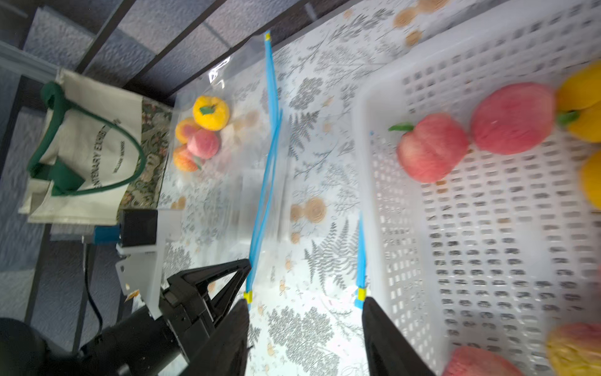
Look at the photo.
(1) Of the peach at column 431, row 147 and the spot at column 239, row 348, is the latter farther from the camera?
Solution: nope
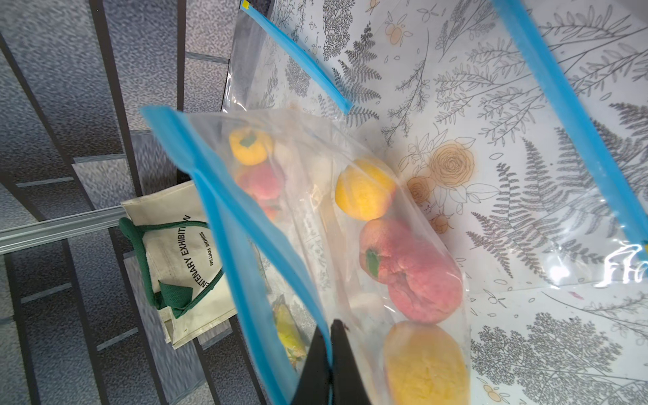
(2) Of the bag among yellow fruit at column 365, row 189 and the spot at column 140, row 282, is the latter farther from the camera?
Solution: yep
